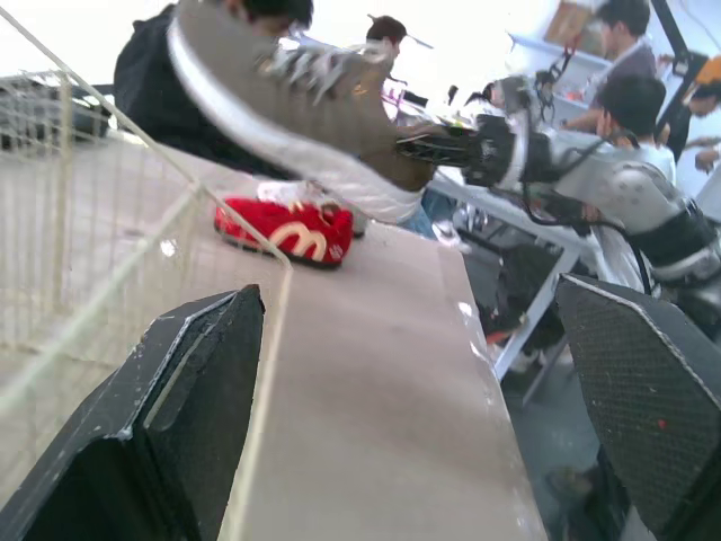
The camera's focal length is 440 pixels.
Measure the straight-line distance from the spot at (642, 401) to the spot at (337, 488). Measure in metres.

Roughly 0.247 m.

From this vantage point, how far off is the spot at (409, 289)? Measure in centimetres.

Roughly 56.3 cm.

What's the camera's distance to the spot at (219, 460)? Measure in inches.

Roughly 2.8 in.

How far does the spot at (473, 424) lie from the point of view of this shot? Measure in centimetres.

Roughly 37.3 cm.

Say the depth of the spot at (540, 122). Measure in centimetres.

Roughly 37.7 cm.

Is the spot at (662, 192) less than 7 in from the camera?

No.

